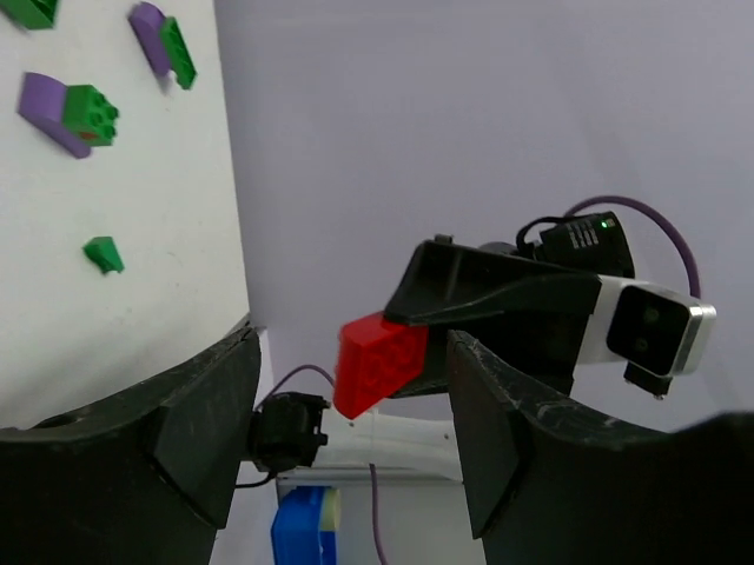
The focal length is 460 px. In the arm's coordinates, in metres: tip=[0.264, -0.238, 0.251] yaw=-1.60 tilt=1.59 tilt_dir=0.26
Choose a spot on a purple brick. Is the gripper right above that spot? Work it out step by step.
Purple brick: pixel (43, 93)
Going straight down, the gripper lands: left of the picture
Gap right in the picture ≈ -0.049 m (as if seen from straight overhead; perspective puts the point's pixel right of the landing spot)
Gap up in the picture ≈ 0.224 m
Picture right, in the arm's axes = (cos(yaw), sin(yaw)) = (cos(-1.60), sin(-1.60)) = (-0.029, -1.000)
Picture up, in the arm's axes = (-sin(yaw), cos(yaw)) = (1.000, -0.029)
Move = gap right * picture right + gap up * picture up = -0.049 * (-0.029, -1.000) + 0.224 * (1.000, -0.029) = (0.225, 0.043) m
Target = tip + move = (0.264, -0.238) + (0.225, 0.043) = (0.489, -0.195) m
Length of the move = sqrt(0.225^2 + 0.043^2) = 0.229 m
Lined up (within 0.02 m)? 0.229 >= 0.02, so no
